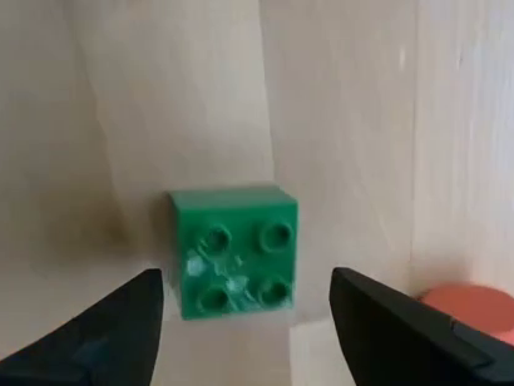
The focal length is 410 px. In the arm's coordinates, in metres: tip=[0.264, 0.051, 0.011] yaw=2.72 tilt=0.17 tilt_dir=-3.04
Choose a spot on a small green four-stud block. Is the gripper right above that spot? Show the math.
Small green four-stud block: pixel (233, 255)
Going straight down, the gripper lands at: (247, 293)
Offset right in the picture: about -0.004 m
Offset up in the picture: about 0.011 m
Picture right, in the arm's axes = (cos(yaw), sin(yaw)) = (cos(2.72), sin(2.72)) = (-0.912, 0.409)
Picture up, in the arm's axes = (-sin(yaw), cos(yaw)) = (-0.409, -0.912)
Move = offset right * picture right + offset up * picture up = -0.004 * (-0.912, 0.409) + 0.011 * (-0.409, -0.912) = (-0.001, -0.012) m
New position = tip + move = (0.264, 0.051) + (-0.001, -0.012) = (0.263, 0.039) m
Length of the move = sqrt((-0.001)^2 + (-0.012)^2) = 0.012 m
Lined up (within 0.02 m)? 0.012 < 0.02, so yes
